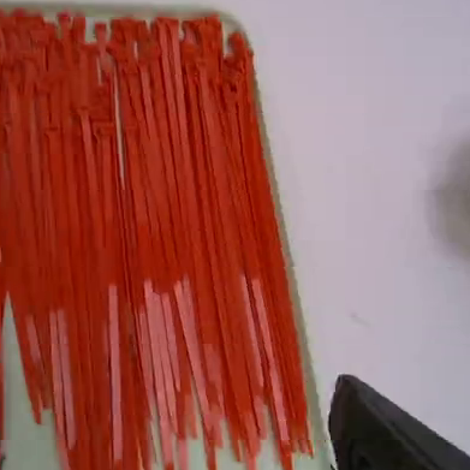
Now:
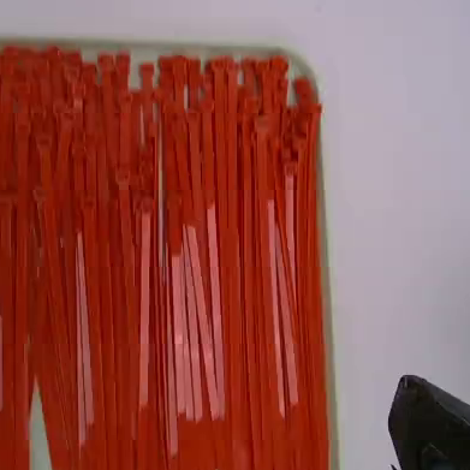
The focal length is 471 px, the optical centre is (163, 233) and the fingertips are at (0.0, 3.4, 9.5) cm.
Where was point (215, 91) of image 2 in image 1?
[160, 42]
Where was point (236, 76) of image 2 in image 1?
[177, 29]
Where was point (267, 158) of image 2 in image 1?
[210, 91]
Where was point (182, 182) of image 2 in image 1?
[136, 111]
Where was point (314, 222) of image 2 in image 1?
[258, 142]
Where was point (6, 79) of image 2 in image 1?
out of view
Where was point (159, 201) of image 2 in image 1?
[117, 129]
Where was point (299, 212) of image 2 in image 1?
[243, 130]
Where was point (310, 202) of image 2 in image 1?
[252, 122]
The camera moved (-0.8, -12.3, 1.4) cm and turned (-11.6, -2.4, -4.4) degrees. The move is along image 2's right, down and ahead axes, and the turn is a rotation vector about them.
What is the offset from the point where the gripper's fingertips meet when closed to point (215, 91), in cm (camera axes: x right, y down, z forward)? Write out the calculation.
Match in image 1: (160, 42)
Lens distortion: small
Corrected for the turn = (160, 42) rotated by (11.6, 2.4, 4.4) degrees = (201, -80)
Disparity in y = -80 - 91 = -171 px
Pixels from centre = -80 - 233 = -313 px
Depth = (focal length × move down - pixels from centre × move ahead) / disparity = (471 × (-12.3) - (-313) × 1.4) / (-171) = (-5793.3 - (-438.2)) / (-171) = -5355.1 / (-171) = 31.3 cm
Right of the camera = (x - centre x) × depth / focal length = (215 - 163) × 31.3 / 471 = 3.5 cm
Down from the camera = (y - centre y) × depth / focal length = (91 - 233) × 31.3 / 471 = -9.4 cm
Offset = (right, down, depth) - fingertips = (3.5, -9.4, 31.3) - (0.0, 3.4, 9.5) = (3.5, -12.8, 21.8) cm
If I closed now, would that point be between the fingertips? no
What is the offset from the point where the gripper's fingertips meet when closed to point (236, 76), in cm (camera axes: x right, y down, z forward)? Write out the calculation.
Match in image 1: (177, 29)
Lens distortion: small
Corrected for the turn = (177, 29) rotated by (11.6, 2.4, 4.4) degrees = (221, -95)
Disparity in y = -95 - 76 = -171 px
Pixels from centre = -95 - 233 = -328 px
Depth = (focal length × move down - pixels from centre × move ahead) / disparity = (471 × (-12.3) - (-328) × 1.4) / (-171) = (-5793.3 - (-459.2)) / (-171) = -5334.1 / (-171) = 31.2 cm
Right of the camera = (x - centre x) × depth / focal length = (236 - 163) × 31.2 / 471 = 4.8 cm
Down from the camera = (y - centre y) × depth / focal length = (76 - 233) × 31.2 / 471 = -10.4 cm
Offset = (right, down, depth) - fingertips = (4.8, -10.4, 31.2) - (0.0, 3.4, 9.5) = (4.8, -13.8, 21.7) cm
If I closed now, would that point be between the fingertips? no
